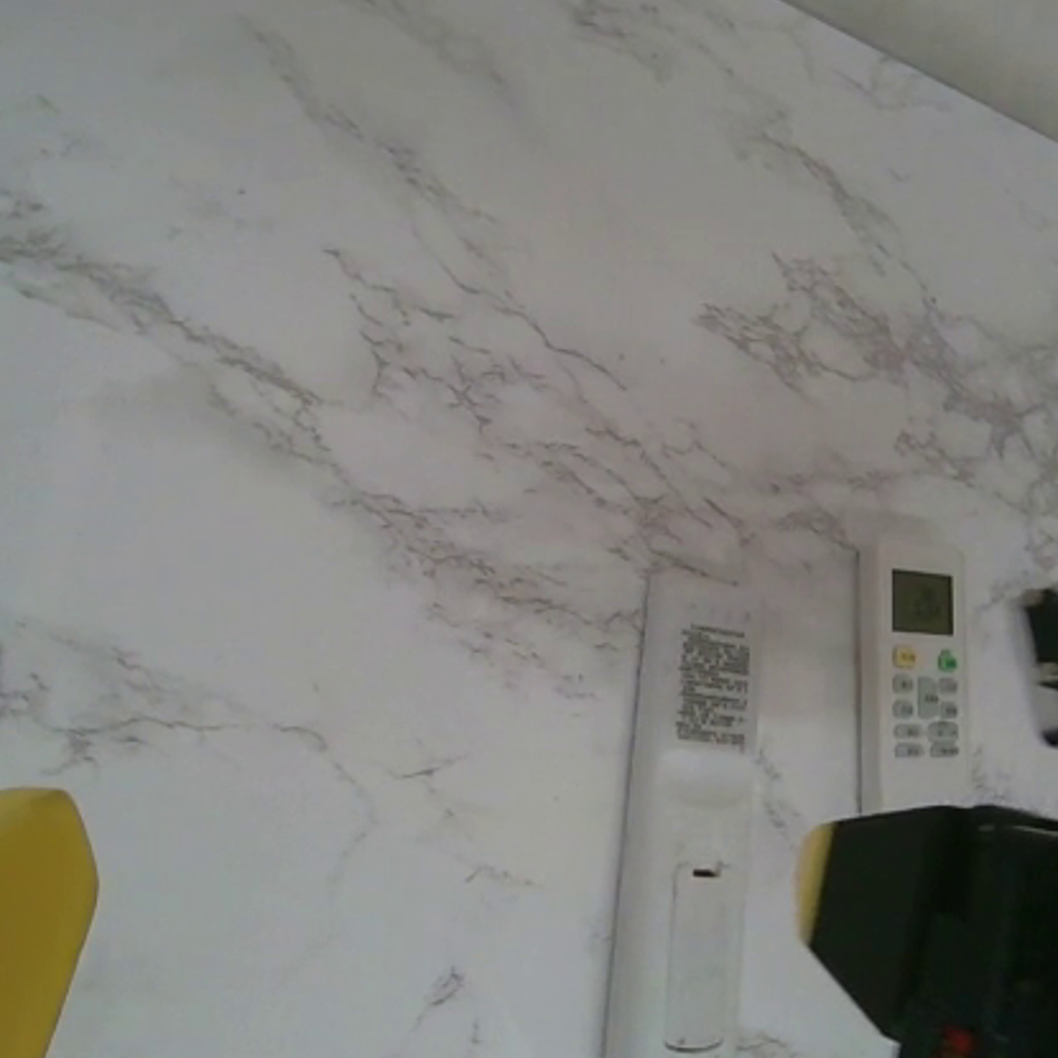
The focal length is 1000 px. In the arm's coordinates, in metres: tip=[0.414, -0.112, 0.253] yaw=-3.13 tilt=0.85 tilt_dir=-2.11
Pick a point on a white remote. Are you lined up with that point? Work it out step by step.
White remote: pixel (911, 577)
Spot straight below the gripper: (195, 758)
Offset right in the image ≈ 0.285 m
Offset up in the image ≈ 0.076 m
Image right, in the arm's axes = (cos(yaw), sin(yaw)) = (cos(-3.13), sin(-3.13)) = (-1.000, -0.012)
Image up, in the arm's axes = (-sin(yaw), cos(yaw)) = (0.012, -1.000)
Move = offset right × image right + offset up × image up = 0.285 × (-1.000, -0.012) + 0.076 × (0.012, -1.000) = (-0.284, -0.079) m
Target = tip + move = (0.414, -0.112) + (-0.284, -0.079) = (0.130, -0.191) m
Length of the move = √((-0.284)² + (-0.079)²) = 0.295 m
Lined up (within 0.02 m)? 0.295 ≥ 0.02, so no
